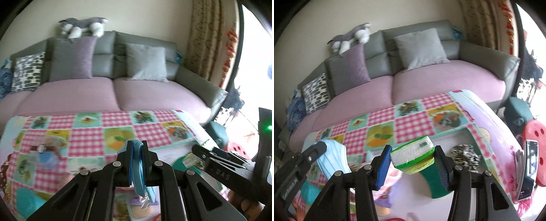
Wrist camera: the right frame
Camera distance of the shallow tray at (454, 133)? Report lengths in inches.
10.6 in
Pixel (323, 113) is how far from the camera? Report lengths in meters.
0.668 m
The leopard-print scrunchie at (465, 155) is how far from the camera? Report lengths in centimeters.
20.0 cm
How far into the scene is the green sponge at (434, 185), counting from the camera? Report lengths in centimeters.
17.9 cm
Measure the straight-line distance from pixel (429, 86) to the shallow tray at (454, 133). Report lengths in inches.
13.6 in
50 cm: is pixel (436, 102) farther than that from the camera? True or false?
false
